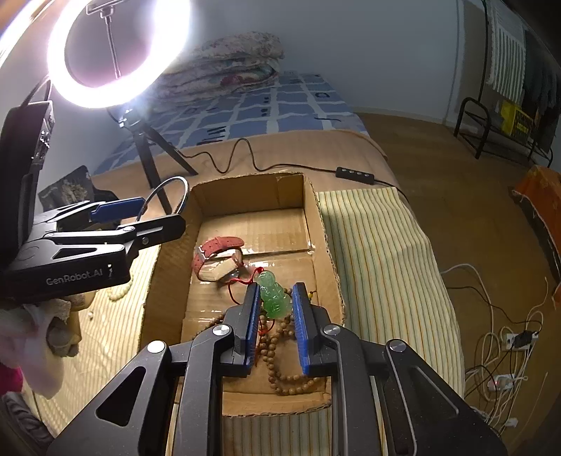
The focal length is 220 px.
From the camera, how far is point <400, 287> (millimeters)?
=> 220 millimeters
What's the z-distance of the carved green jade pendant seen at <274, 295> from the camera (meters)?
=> 0.122 meters
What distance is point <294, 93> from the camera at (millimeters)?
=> 803 millimeters
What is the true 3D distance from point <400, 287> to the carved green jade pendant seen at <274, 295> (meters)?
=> 0.181 meters
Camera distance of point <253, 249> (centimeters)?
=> 27.2 centimeters
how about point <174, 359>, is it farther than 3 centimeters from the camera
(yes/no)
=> Yes
